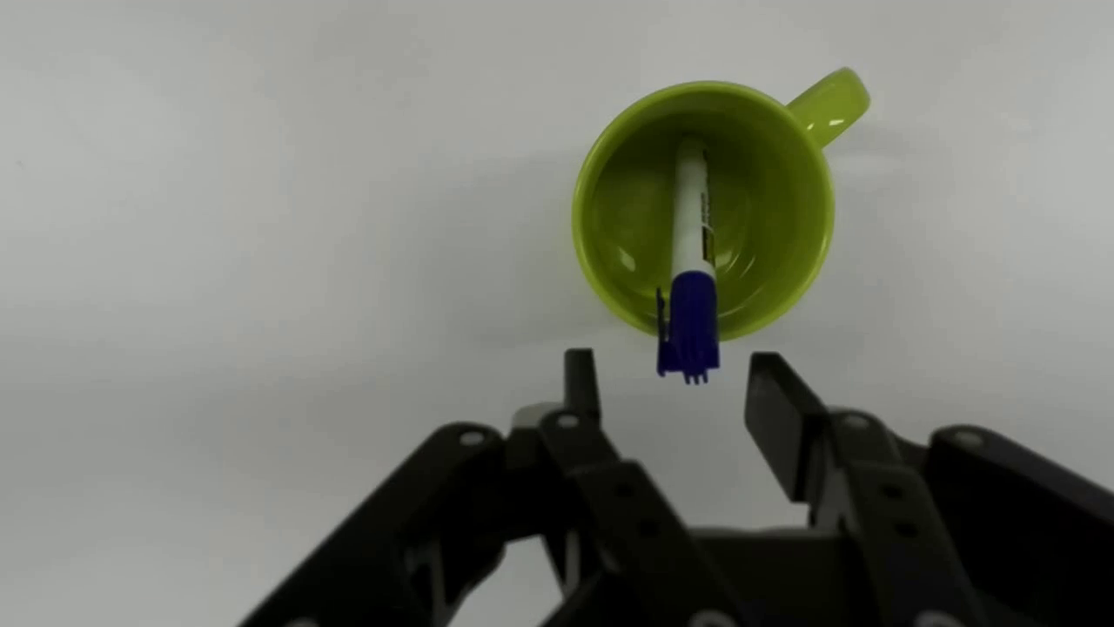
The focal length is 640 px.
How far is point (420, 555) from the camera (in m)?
0.092
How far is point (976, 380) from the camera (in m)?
0.311
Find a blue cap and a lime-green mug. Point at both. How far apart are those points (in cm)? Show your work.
Blue cap: at (686, 333), depth ≈ 20.5 cm
Lime-green mug: at (763, 136), depth ≈ 23.2 cm
Difference across the image ≈ 7.9 cm
Depth difference = 23.2 - 20.5 = 2.7 cm
Straight-line distance = sqrt(difference across the image^2 + depth difference^2) = sqrt(7.9^2 + 2.7^2) = 8.3 cm
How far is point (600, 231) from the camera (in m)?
0.300
